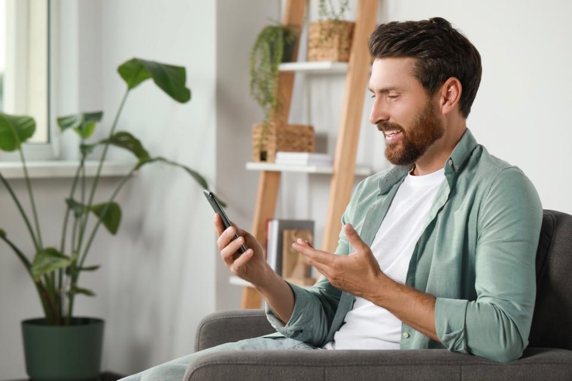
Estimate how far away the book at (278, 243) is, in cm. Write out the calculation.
Edge pixels: (282, 218), (282, 274)
Real span ≈ 22.1 cm
Span in the image = 274 − 218 = 56 px
Focal length ≈ 780 px
Depth = focal length × real span / span in the image = 780 × 22.1 / 56 = 307.8 cm
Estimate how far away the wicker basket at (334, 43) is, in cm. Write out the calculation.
Edge pixels: (307, 40), (352, 40)
Real span ≈ 16.9 cm
Span in the image = 352 − 307 = 45 px
Depth = focal length × real span / span in the image = 780 × 16.9 / 45 = 292.9 cm
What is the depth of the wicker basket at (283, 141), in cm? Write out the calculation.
Edge pixels: (251, 142), (314, 139)
Real span ≈ 25.3 cm
Span in the image = √((314 − 251)² + (142 − 139)²) = 63 px
Depth = focal length × real span / span in the image = 780 × 25.3 / 63 = 313.2 cm
